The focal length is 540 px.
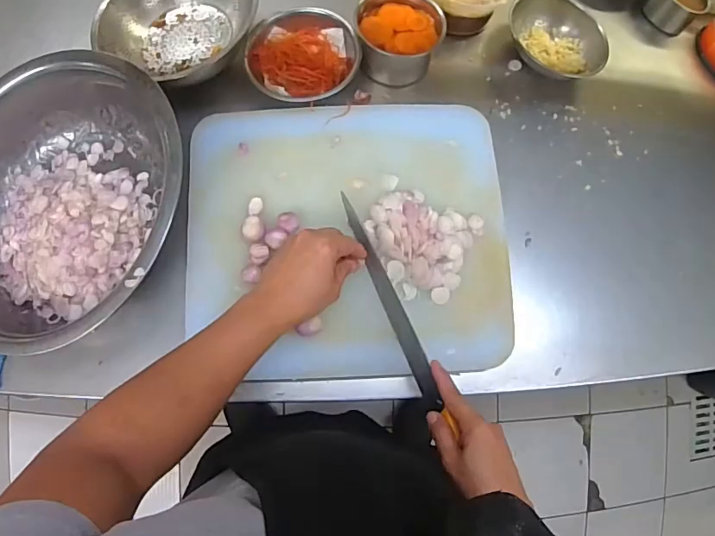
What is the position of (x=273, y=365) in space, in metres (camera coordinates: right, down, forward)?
(-0.098, 0.114, 0.614)

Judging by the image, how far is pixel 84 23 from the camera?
70.4 centimetres

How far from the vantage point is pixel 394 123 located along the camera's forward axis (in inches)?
26.09

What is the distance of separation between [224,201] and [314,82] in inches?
7.84

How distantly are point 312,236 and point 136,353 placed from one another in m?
0.27

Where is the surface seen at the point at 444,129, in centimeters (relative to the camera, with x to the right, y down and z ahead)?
(11.3, -17.8, 66.5)

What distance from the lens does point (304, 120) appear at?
657 millimetres

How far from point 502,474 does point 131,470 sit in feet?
1.10

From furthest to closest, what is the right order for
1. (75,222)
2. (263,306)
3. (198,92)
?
(198,92) → (75,222) → (263,306)

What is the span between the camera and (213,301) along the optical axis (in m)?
0.61

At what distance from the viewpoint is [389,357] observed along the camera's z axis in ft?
2.07

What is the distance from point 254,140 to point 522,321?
15.96 inches

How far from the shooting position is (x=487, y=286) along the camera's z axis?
24.58 inches

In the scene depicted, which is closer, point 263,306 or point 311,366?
point 263,306

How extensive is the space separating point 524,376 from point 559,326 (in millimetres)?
84

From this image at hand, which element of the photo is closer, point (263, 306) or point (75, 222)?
point (263, 306)

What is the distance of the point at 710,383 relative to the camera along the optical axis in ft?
4.80

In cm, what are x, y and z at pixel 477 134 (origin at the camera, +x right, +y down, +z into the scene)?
(15.8, -17.4, 66.8)

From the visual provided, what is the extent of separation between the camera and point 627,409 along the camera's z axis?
1.47m

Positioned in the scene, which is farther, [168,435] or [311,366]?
[311,366]

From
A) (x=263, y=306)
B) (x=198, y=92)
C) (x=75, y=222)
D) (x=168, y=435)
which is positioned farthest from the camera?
(x=198, y=92)

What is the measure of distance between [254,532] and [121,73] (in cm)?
51.7

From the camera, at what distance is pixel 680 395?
1478 millimetres
